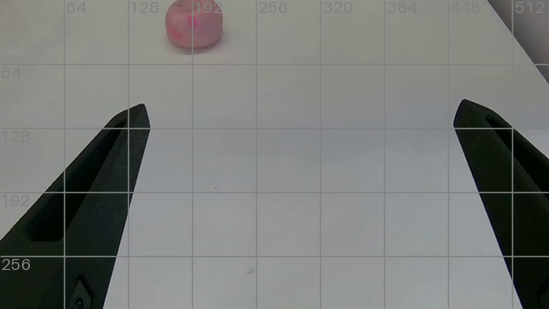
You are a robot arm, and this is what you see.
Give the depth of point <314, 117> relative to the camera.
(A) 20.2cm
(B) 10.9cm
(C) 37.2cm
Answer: (C) 37.2cm
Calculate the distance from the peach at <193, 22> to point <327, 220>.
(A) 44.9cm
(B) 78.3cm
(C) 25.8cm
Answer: (C) 25.8cm
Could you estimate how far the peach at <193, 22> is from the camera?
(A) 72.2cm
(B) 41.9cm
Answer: (B) 41.9cm
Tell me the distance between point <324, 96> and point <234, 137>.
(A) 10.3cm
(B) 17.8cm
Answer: (A) 10.3cm
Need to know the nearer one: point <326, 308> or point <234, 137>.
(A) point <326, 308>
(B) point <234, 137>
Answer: (A) point <326, 308>
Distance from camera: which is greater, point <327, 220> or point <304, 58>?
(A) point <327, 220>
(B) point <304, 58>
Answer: (B) point <304, 58>
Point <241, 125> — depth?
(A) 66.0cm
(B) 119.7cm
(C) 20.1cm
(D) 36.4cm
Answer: (D) 36.4cm
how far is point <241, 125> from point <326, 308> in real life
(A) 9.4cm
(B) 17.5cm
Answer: (B) 17.5cm
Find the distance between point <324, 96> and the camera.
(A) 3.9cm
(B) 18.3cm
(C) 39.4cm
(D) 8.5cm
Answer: (C) 39.4cm
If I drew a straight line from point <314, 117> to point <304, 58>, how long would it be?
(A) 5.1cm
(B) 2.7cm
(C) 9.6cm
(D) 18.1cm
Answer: (C) 9.6cm
